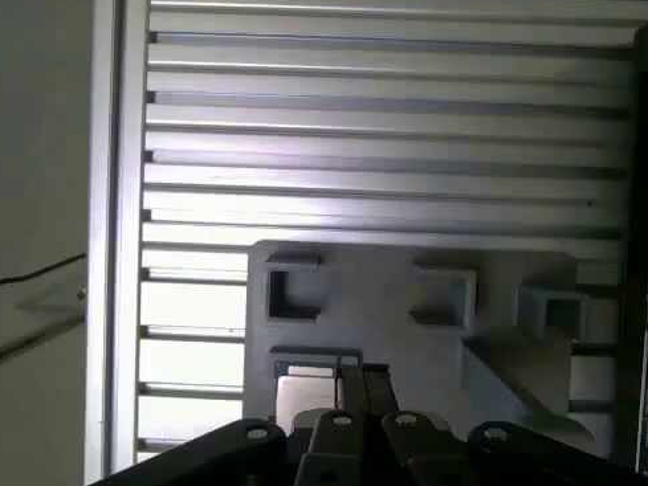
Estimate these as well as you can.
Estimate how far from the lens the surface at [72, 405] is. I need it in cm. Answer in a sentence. The surface at [72, 405] appears at a camera distance of 123.3 cm.
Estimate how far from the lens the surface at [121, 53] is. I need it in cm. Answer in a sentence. The surface at [121, 53] appears at a camera distance of 34.7 cm.
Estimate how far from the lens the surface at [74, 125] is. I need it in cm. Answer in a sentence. The surface at [74, 125] appears at a camera distance of 119.4 cm.
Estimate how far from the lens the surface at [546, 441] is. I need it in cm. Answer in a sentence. The surface at [546, 441] appears at a camera distance of 10.8 cm.
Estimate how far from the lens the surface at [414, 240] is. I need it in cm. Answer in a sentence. The surface at [414, 240] appears at a camera distance of 34.9 cm.
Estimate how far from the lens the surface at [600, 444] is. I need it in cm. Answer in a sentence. The surface at [600, 444] appears at a camera distance of 35.7 cm.
